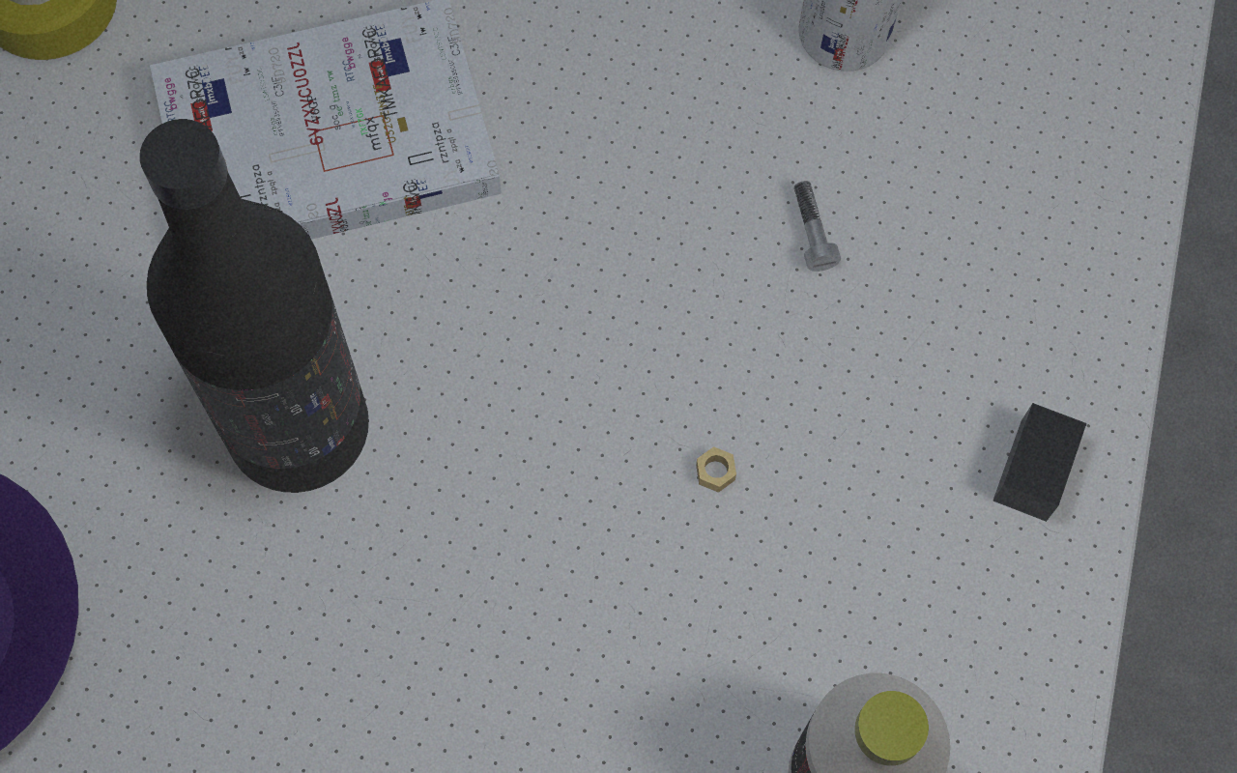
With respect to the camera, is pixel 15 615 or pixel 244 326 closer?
pixel 244 326

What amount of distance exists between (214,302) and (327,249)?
25.1 centimetres

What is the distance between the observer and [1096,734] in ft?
3.05

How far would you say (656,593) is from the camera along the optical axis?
3.121 feet

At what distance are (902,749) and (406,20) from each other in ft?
1.65

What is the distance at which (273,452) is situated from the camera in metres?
0.91

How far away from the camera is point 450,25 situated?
104.5 centimetres

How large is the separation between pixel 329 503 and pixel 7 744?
196mm

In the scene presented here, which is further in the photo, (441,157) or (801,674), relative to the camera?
(441,157)

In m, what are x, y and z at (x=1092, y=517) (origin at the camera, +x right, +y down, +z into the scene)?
(0.248, 0.068, 0.969)

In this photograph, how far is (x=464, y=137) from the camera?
1.02m

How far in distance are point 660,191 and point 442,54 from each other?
145mm

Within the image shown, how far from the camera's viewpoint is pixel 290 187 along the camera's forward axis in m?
1.01

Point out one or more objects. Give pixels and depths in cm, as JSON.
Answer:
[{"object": "book", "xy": [343, 118], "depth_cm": 102.3}, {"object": "bottle", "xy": [250, 319], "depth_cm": 78.1}]

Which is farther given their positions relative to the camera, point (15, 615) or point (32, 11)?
point (32, 11)

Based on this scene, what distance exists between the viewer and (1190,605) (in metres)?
1.80

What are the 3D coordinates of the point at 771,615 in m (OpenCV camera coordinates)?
(0.078, 0.117, 0.948)

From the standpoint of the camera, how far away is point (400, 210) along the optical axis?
1.02 m
